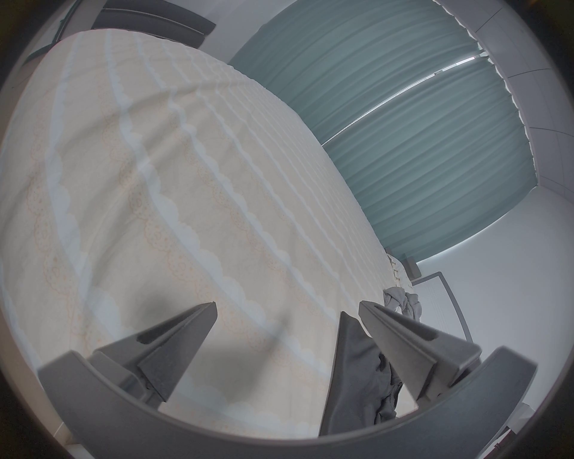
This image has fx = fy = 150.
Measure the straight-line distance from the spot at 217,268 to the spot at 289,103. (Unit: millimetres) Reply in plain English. Straight-line distance, the spot at 217,268 to the spot at 289,103: 1798 millimetres.
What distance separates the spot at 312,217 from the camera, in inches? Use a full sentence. The z-distance from the camera to the spot at 312,217 is 12.4 inches.
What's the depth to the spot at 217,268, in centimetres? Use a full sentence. Relative to the camera, the spot at 217,268 sits at a depth of 12.1 centimetres.
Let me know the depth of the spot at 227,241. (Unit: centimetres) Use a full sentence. The spot at 227,241 appears at a camera distance of 14.0 centimetres.
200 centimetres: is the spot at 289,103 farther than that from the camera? no
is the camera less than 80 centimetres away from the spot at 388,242 no
